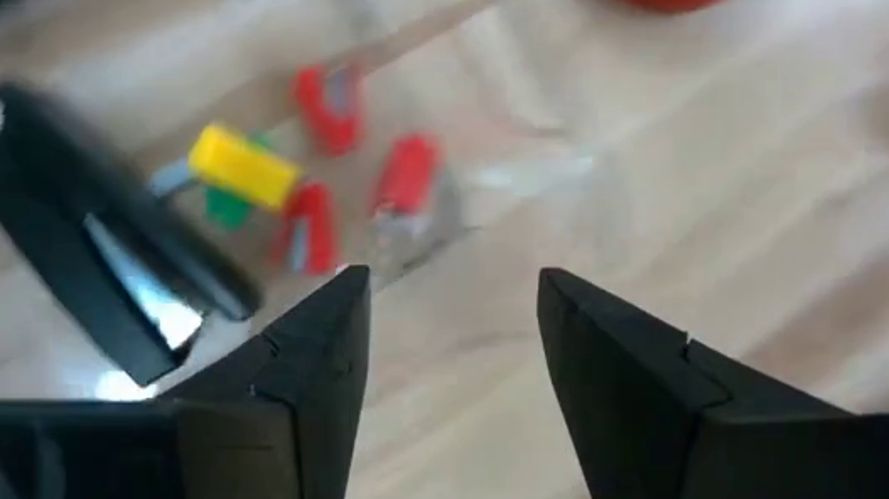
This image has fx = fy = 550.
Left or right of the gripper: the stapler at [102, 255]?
Left
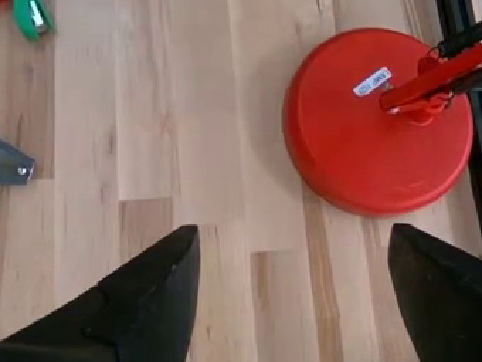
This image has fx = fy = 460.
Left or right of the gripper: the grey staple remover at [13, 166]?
Left
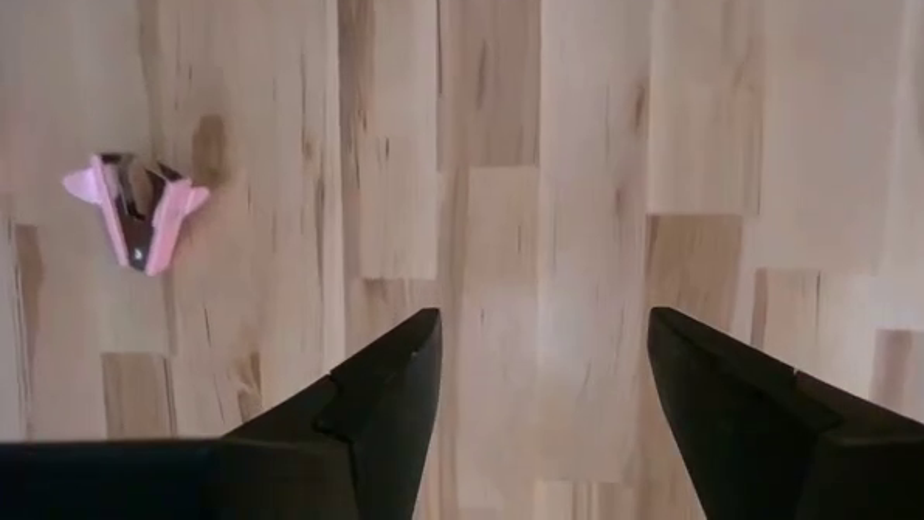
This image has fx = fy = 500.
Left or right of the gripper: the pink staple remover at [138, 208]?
Left
